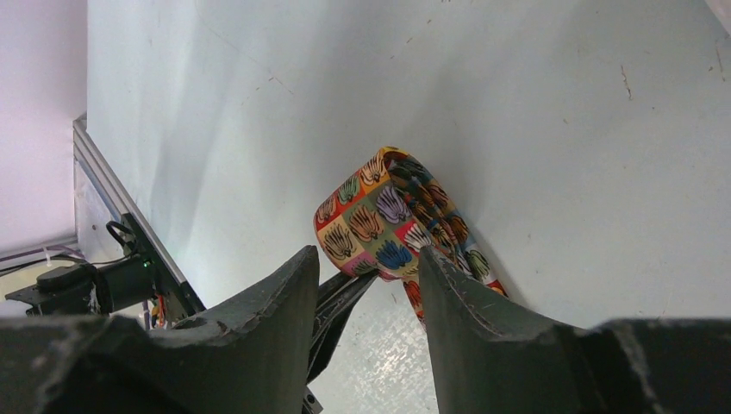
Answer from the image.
1. Depth check: which is nearer the camera, point 83,265 or point 240,328?
point 240,328
2. Estimate, in the real 3D scene, the distance from point 400,226 to point 510,84. Give it in centimeters. Number only.
9.0
3. Estimate how far from the lens point 444,34 is. Give it in centimeters. Number only.
20.0
4. Give me the range from the camera to point 510,84. Give it in centimeters. Number only.
18.5
5. how about point 400,226, is it farther than 10 cm from the camera
yep
6. How far off is point 280,147 from whoever took this picture? Give it in centimeters. Number only.
30.3
7. For this image, determine the depth of point 316,81. Give it in centimeters. Number only.
26.4
